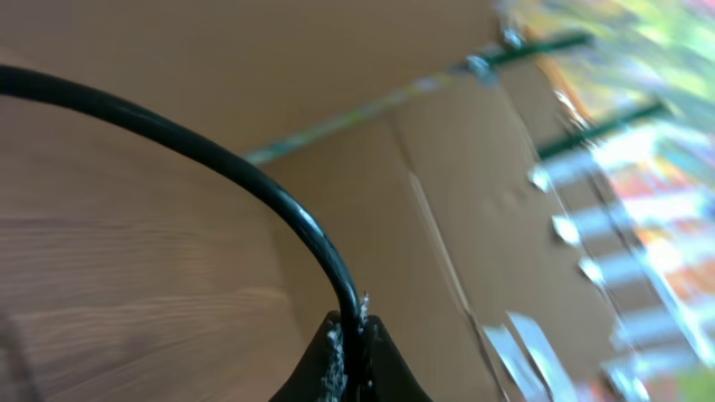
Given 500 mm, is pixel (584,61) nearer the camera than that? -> No
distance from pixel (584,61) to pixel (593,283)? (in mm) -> Approximately 552 mm
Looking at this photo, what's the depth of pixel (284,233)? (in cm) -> Approximately 104.7 cm
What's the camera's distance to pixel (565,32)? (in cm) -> Approximately 93.8 cm
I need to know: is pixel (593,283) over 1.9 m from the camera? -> No
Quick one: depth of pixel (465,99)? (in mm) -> Approximately 978 mm
